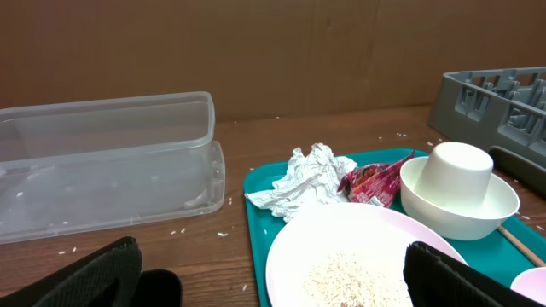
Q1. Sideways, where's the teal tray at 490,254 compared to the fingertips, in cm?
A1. 23.1 right

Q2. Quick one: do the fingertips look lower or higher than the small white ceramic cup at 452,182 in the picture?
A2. lower

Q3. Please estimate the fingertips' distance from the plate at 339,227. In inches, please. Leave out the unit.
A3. 9.7

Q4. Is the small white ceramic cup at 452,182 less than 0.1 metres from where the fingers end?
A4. no

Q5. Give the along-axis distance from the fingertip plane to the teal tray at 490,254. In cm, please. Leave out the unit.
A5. 14.5

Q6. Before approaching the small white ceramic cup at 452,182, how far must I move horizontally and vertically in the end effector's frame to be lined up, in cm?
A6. 19.2 right, 8.5 down

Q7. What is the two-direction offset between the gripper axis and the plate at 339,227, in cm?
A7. 7.8 right, 14.7 down

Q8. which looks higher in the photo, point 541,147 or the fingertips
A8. point 541,147

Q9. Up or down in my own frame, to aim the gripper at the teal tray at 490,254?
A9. down

